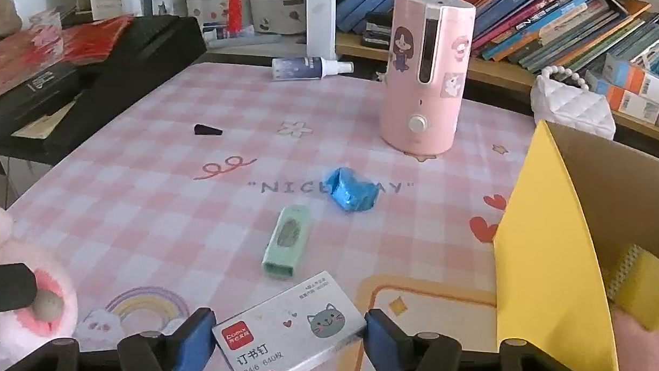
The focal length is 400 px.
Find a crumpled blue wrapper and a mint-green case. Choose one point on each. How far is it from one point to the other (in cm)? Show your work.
Crumpled blue wrapper: at (349, 189), depth ~ 33.9 cm
Mint-green case: at (287, 241), depth ~ 29.7 cm
Offset in the image plane ~ 6.8 cm
Depth offset = 33.9 - 29.7 = 4.2 cm
Straight-line distance = sqrt(offset in the image plane**2 + depth offset**2) = sqrt(6.8**2 + 4.2**2) = 8.0 cm
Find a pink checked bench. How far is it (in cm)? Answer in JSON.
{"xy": [130, 209], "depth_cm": 35.7}
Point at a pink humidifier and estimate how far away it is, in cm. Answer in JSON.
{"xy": [425, 75], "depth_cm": 35.4}
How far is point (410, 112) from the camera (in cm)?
39.1
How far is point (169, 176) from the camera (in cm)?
39.6
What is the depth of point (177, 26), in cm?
62.8
